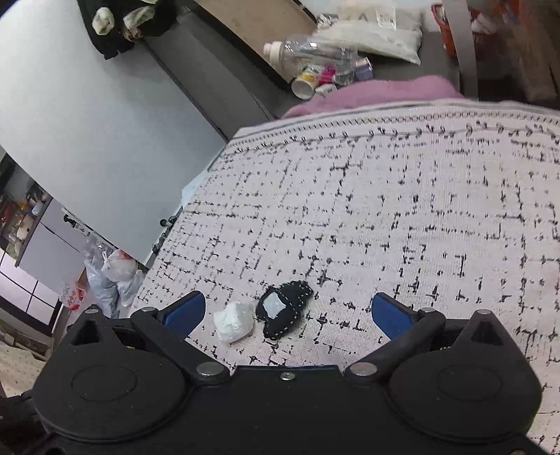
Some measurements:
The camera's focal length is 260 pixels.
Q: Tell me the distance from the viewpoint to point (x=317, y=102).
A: Approximately 50.7 centimeters
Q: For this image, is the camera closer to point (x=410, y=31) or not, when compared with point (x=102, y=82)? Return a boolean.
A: True
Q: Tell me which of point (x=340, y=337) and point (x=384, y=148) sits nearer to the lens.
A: Point (x=340, y=337)
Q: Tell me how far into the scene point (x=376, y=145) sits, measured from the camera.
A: Approximately 32.1 centimeters
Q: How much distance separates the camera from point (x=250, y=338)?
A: Approximately 27.1 centimeters
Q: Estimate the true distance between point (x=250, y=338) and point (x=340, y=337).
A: Approximately 10.6 centimeters
